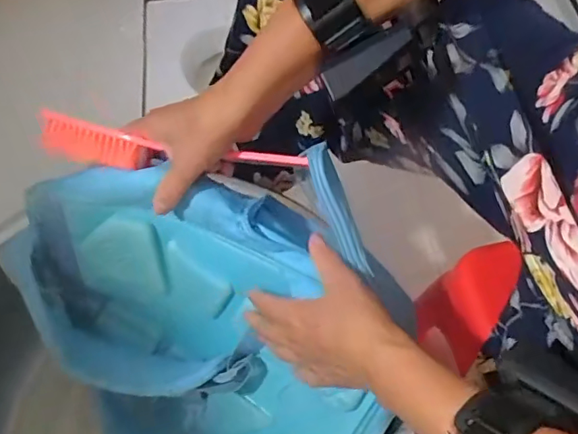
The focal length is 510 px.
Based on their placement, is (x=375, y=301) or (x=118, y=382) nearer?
(x=375, y=301)

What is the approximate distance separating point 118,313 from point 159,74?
2.369 feet

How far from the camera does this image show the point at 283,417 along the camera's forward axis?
1.692 ft

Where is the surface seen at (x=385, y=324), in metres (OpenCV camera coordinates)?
(0.065, 0.073, 0.343)

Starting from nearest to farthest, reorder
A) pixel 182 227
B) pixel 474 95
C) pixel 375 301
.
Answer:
1. pixel 375 301
2. pixel 474 95
3. pixel 182 227

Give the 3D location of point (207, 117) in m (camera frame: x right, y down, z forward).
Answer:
(-0.063, -0.075, 0.401)

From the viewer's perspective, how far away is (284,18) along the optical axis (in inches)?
14.86

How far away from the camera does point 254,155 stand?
0.419m

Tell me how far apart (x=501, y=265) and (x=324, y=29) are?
10.71 inches

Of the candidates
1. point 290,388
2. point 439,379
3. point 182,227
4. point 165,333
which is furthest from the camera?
point 165,333

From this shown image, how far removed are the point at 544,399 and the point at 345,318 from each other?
0.130 metres

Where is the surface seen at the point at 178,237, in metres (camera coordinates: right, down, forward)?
(-0.103, 0.020, 0.474)

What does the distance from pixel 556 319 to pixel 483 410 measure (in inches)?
5.22

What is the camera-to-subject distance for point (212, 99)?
402 mm

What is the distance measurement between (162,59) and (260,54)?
2.810 ft

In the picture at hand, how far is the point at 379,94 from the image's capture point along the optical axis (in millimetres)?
490

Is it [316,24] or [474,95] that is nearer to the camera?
[316,24]

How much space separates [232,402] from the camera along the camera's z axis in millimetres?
550

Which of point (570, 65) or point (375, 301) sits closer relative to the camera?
point (375, 301)

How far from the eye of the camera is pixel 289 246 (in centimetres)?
42.7

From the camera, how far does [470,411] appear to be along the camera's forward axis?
272 millimetres

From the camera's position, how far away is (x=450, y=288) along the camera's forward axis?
1.679ft

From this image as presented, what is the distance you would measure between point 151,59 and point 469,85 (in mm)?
901
